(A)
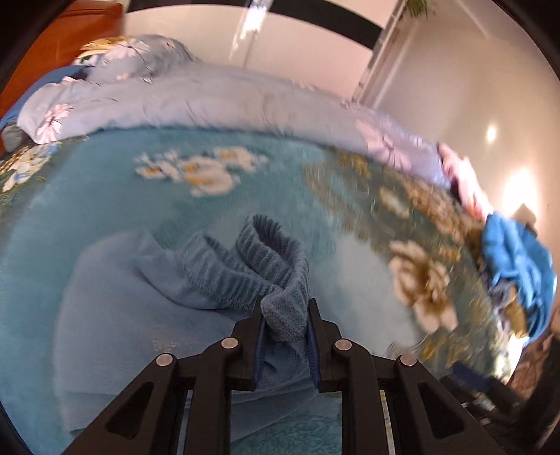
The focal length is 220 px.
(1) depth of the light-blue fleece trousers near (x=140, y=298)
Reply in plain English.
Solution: The camera is 0.137 m from the light-blue fleece trousers near (x=140, y=298).
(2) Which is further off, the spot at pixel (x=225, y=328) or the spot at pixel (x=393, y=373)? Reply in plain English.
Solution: The spot at pixel (x=225, y=328), it's more distant.
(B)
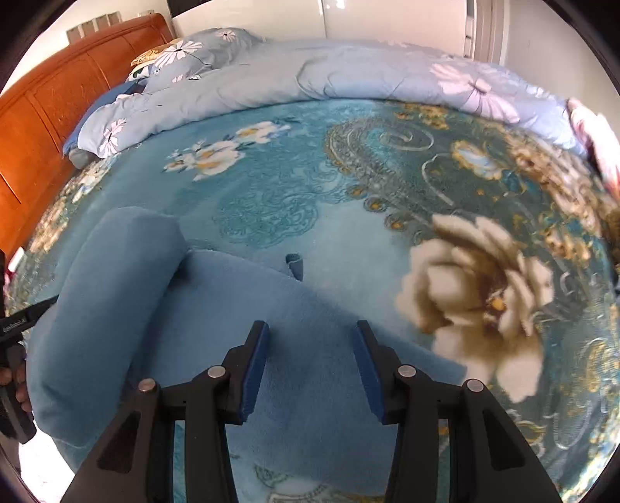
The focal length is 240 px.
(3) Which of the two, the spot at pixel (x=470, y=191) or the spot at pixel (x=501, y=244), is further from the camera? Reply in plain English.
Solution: The spot at pixel (x=470, y=191) is farther.
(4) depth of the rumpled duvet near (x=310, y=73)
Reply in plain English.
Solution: It's roughly 0.351 m from the lens.
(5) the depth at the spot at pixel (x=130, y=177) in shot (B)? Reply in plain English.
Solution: Roughly 0.348 m.
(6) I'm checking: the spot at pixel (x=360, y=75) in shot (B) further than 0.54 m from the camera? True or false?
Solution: false
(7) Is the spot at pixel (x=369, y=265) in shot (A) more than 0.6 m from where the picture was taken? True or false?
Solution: false
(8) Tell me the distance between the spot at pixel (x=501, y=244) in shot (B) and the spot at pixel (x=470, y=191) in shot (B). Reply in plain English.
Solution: approx 0.072 m
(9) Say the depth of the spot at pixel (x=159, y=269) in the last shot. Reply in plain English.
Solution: I'd say 0.136 m.
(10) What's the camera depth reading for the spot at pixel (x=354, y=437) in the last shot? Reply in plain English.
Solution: 0.099 m.
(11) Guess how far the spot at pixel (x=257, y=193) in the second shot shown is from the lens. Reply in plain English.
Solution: 0.239 m or so.
